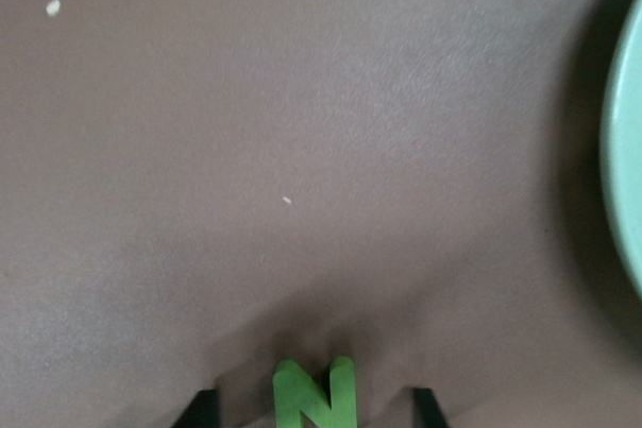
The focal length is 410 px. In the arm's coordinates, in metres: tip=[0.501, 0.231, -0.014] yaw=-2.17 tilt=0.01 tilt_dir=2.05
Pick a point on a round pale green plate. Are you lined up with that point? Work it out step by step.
Round pale green plate: pixel (634, 190)
Where the gripper would land: (315, 403)
Offset right in the picture: about 0.103 m
Offset up in the picture: about 0.082 m
Picture right, in the arm's axes = (cos(yaw), sin(yaw)) = (cos(-2.17), sin(-2.17)) = (-0.564, -0.826)
Picture up, in the arm's axes = (-sin(yaw), cos(yaw)) = (0.826, -0.564)
Move = offset right * picture right + offset up * picture up = 0.103 * (-0.564, -0.826) + 0.082 * (0.826, -0.564) = (0.010, -0.131) m
Goal = tip + move = (0.501, 0.231) + (0.010, -0.131) = (0.511, 0.100) m
Distance to move = sqrt(0.010^2 + (-0.131)^2) = 0.131 m
Lined up (within 0.02 m)? 0.131 >= 0.02, so no
